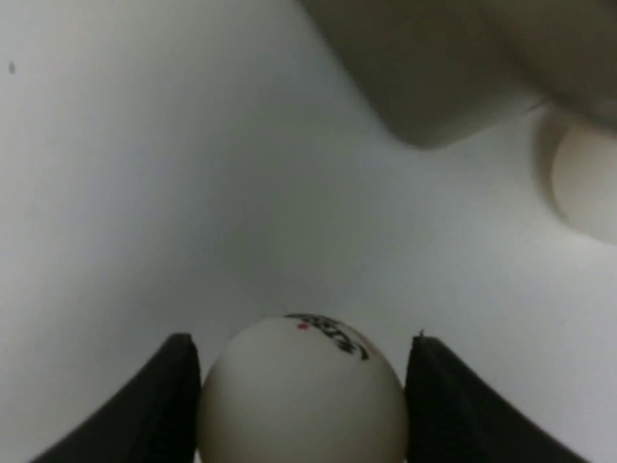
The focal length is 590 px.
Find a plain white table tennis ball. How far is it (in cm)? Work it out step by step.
Location: (303, 396)
Endpoints: (203, 388), (402, 388)
Span in the image = 402 - 203 = 199 px
Real span ≈ 3.5 cm
Distance from the camera = focal length · real span / span in the image = 590 · 3.5 / 199 = 10.4 cm
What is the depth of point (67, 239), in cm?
15.5
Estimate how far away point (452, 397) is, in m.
0.091
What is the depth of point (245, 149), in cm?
17.1
